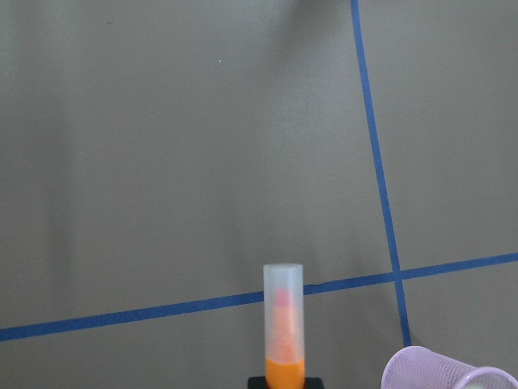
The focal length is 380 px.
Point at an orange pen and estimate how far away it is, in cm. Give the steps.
Location: (284, 332)
Opposite edges: (265, 326), (304, 325)
Span in pixels = sqrt((304 - 265)**2 + (326 - 325)**2) = 39 px
Real span ~ 1.7 cm
Depth = focal length * real span / span in pixels = 380 * 1.7 / 39 = 16.6 cm
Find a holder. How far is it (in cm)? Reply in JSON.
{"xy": [437, 377], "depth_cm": 33.6}
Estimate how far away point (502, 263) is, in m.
0.455
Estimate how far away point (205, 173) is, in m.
0.378
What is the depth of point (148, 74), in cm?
37.7
